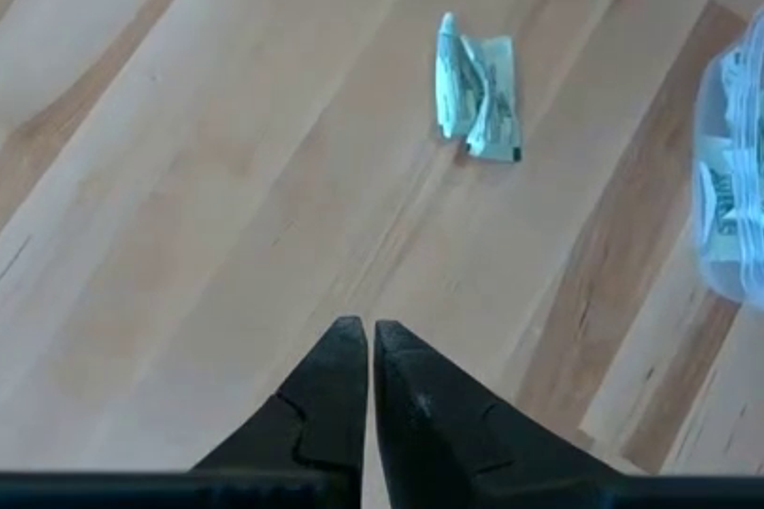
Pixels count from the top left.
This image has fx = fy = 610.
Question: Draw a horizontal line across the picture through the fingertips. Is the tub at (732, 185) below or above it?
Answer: above

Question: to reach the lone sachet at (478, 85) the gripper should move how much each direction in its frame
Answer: 0.065 m to the right, 0.029 m up, 0.204 m forward

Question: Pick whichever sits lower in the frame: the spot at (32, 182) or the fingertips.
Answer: the fingertips

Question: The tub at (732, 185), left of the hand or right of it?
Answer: right

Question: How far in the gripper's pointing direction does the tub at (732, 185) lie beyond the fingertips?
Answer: 0.167 m

